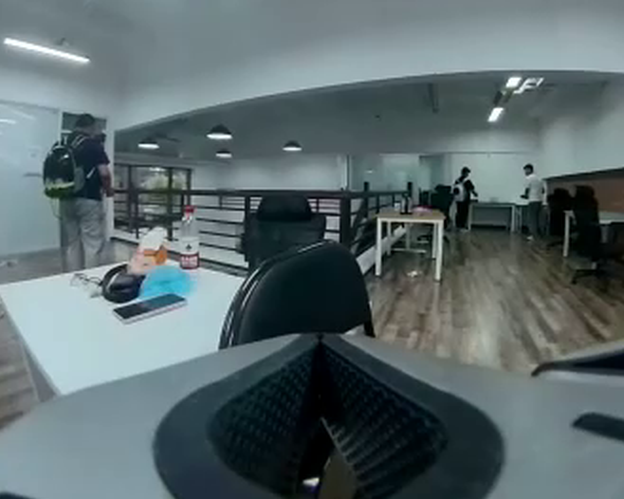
pixel 420,342 ↔ pixel 249,63 distance (cm)	364
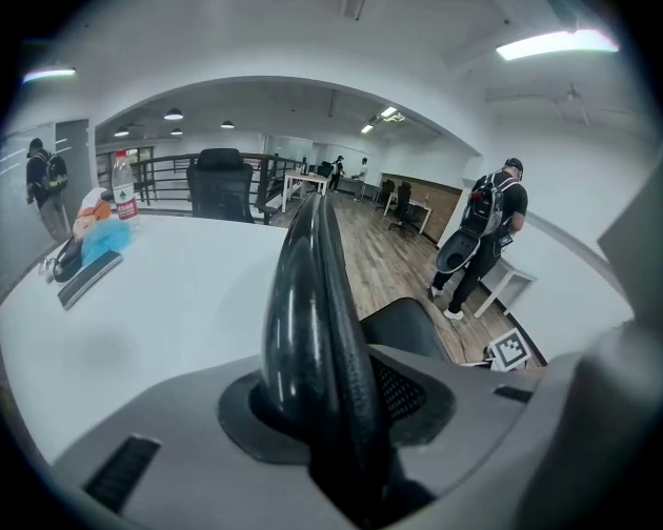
pixel 430,305 ↔ pixel 421,276 distance (cm)	61
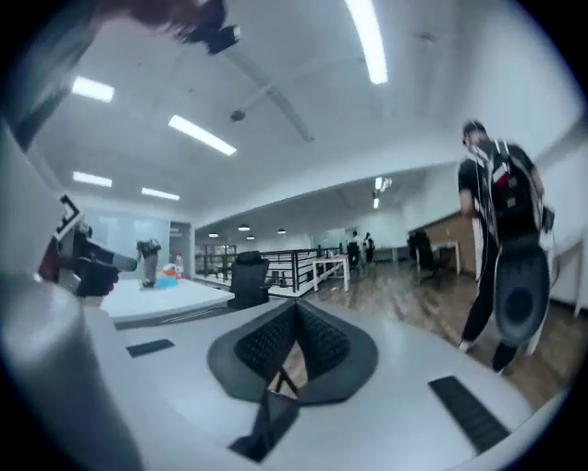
pixel 373,140 ↔ pixel 334,148 distance (cm)	86
